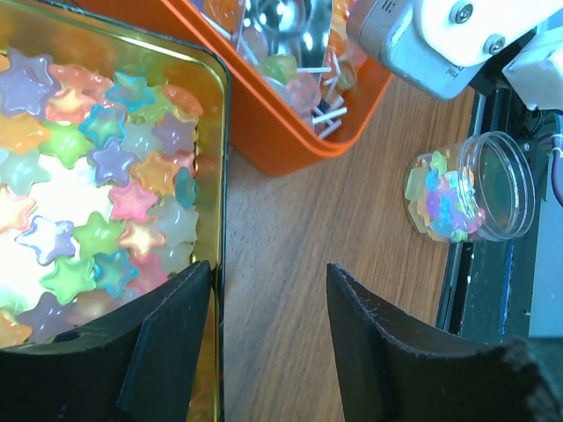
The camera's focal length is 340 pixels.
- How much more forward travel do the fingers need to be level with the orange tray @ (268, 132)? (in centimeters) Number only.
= 6.3
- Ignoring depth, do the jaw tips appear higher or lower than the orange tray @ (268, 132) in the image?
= lower
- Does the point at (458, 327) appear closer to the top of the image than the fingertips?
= no
